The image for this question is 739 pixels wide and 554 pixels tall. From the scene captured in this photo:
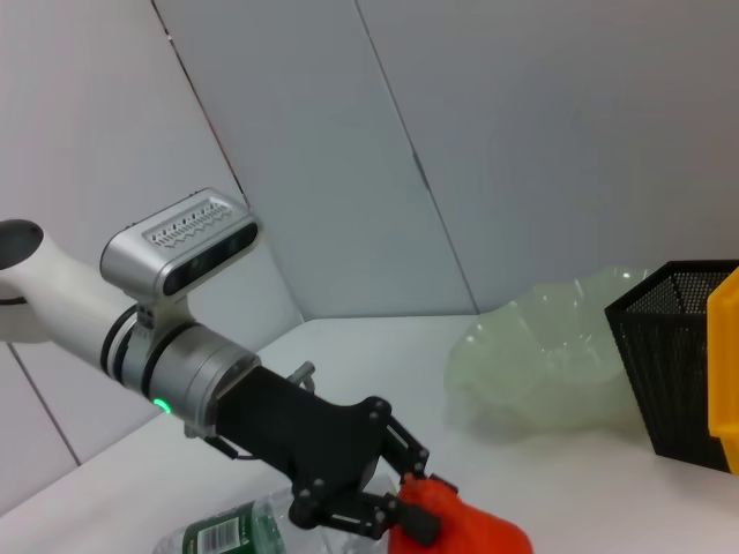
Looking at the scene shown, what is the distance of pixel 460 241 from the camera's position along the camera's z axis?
2.740 feet

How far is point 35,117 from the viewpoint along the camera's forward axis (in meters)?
0.928

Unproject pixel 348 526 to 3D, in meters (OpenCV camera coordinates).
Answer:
(-0.015, 0.132, 0.373)

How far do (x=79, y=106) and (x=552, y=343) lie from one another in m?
0.712

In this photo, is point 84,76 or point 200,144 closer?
point 84,76

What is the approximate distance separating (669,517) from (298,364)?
60.7 cm

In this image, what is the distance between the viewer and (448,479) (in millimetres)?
538

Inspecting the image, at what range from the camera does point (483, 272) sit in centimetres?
83.3

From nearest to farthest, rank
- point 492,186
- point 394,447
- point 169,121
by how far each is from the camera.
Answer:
point 394,447 → point 492,186 → point 169,121

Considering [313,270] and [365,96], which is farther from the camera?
[313,270]

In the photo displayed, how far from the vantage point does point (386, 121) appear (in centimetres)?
82.8

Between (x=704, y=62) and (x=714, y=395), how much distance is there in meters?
0.319

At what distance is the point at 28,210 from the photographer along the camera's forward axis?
91.5cm

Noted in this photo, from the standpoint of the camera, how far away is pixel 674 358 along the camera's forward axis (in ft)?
1.362

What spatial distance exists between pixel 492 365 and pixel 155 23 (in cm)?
74.9

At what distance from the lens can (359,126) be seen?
86.0 centimetres

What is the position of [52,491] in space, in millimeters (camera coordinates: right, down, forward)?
(-401, 263, 874)

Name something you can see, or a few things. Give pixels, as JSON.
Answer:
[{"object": "orange", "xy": [475, 536]}]
